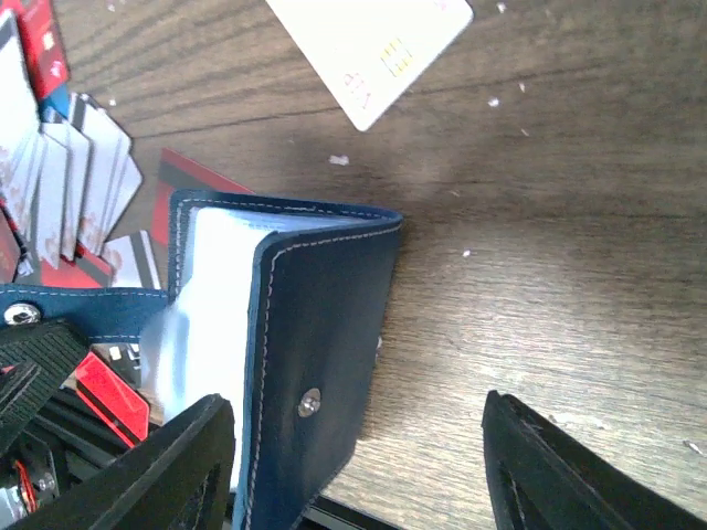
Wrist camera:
If a ripple spread out evenly in all directions from the camera, which object would it pass first, the red card at (x=45, y=57) or the white VIP card at (x=367, y=46)?
(A) the white VIP card (B) the red card
(A)

Which border of the image, right or left, is nearer to the red card at (x=45, y=57)?
(A) right (B) left
(B)

If the gripper moved sideways into the red card at (x=45, y=57), which side of the gripper, right or left, would trail behind the contact, as the camera sees it?
(A) right (B) left
(A)

Would `dist(the red card at (x=45, y=57)) < dist(the white VIP card at (x=367, y=46))` evaluate to true, with dist measured from the camera?
(A) no (B) yes
(A)

